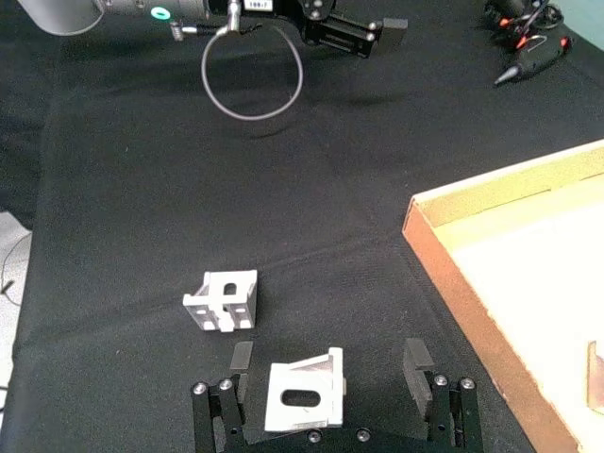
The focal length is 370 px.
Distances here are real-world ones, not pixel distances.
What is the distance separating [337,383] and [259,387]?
59mm

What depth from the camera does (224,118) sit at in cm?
35.9

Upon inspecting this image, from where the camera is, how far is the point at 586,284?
0.812 feet

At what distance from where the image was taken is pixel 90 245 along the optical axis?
0.906 ft

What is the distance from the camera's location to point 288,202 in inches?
11.66

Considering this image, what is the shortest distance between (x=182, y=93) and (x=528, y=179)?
0.33 m

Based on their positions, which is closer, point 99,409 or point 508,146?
point 99,409

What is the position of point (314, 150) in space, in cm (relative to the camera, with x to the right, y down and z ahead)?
(1.2, -6.8, 33.1)

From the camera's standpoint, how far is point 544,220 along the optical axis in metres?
0.28

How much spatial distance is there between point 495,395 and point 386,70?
330 millimetres

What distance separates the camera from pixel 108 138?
1.136ft

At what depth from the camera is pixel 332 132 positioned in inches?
13.55

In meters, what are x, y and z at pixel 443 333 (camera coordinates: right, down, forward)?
(0.089, 0.067, 0.231)

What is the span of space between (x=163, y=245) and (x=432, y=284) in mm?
194

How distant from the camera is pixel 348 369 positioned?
0.22m

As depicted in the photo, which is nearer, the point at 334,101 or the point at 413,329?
the point at 413,329

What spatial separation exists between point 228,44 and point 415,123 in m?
0.24

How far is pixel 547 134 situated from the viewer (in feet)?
1.11

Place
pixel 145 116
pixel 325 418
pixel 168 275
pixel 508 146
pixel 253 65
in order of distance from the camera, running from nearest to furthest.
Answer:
pixel 325 418
pixel 168 275
pixel 508 146
pixel 145 116
pixel 253 65

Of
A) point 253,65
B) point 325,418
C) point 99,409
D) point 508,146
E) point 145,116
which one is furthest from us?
point 253,65

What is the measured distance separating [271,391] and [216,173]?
185 mm

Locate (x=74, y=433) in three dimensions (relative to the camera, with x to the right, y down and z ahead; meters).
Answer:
(-0.125, 0.114, 0.203)

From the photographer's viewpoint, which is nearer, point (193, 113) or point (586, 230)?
point (586, 230)
